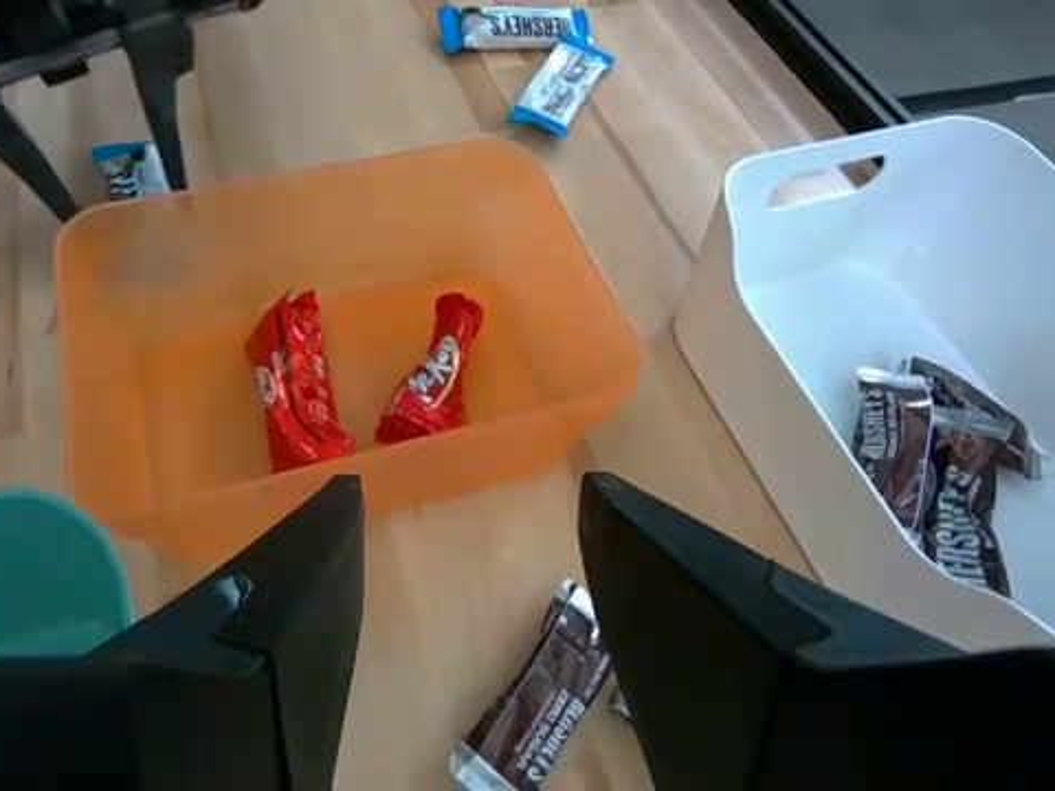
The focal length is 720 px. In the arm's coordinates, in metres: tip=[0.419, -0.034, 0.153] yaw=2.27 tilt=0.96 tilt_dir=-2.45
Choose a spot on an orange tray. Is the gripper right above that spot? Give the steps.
Orange tray: pixel (394, 229)
Where the gripper would land: (450, 709)
Error right in the picture ≈ -0.022 m
Error up in the picture ≈ 0.183 m
Picture right, in the arm's axes = (cos(yaw), sin(yaw)) = (cos(2.27), sin(2.27)) = (-0.644, 0.765)
Picture up, in the arm's axes = (-sin(yaw), cos(yaw)) = (-0.765, -0.644)
Move = error right * picture right + error up * picture up = -0.022 * (-0.644, 0.765) + 0.183 * (-0.765, -0.644) = (-0.126, -0.135) m
Goal = tip + move = (0.419, -0.034) + (-0.126, -0.135) = (0.293, -0.169) m
Distance to move = sqrt((-0.126)^2 + (-0.135)^2) = 0.185 m
Lined up (within 0.02 m)? 0.185 >= 0.02, so no
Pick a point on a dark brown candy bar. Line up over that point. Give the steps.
Dark brown candy bar: pixel (506, 754)
Where the gripper would land: (450, 709)
Error right in the picture ≈ 0.016 m
Error up in the picture ≈ -0.015 m
Picture right, in the arm's axes = (cos(yaw), sin(yaw)) = (cos(2.27), sin(2.27)) = (-0.644, 0.765)
Picture up, in the arm's axes = (-sin(yaw), cos(yaw)) = (-0.765, -0.644)
Move = error right * picture right + error up * picture up = 0.016 * (-0.644, 0.765) + (-0.015) * (-0.765, -0.644) = (0.001, 0.022) m
Goal = tip + move = (0.419, -0.034) + (0.001, 0.022) = (0.420, -0.012) m
Distance to move = sqrt(0.001^2 + 0.022^2) = 0.022 m
Already lined up (within 0.02 m)? 0.022 >= 0.02, so no
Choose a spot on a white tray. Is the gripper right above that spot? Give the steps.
White tray: pixel (957, 264)
Where the gripper would land: (450, 709)
Error right in the picture ≈ 0.228 m
Error up in the picture ≈ 0.178 m
Picture right, in the arm's axes = (cos(yaw), sin(yaw)) = (cos(2.27), sin(2.27)) = (-0.644, 0.765)
Picture up, in the arm's axes = (-sin(yaw), cos(yaw)) = (-0.765, -0.644)
Move = error right * picture right + error up * picture up = 0.228 * (-0.644, 0.765) + 0.178 * (-0.765, -0.644) = (-0.283, 0.060) m
Goal = tip + move = (0.419, -0.034) + (-0.283, 0.060) = (0.136, 0.026) m
Distance to move = sqrt((-0.283)^2 + 0.060^2) = 0.289 m
Lined up (within 0.02 m)? 0.289 >= 0.02, so no
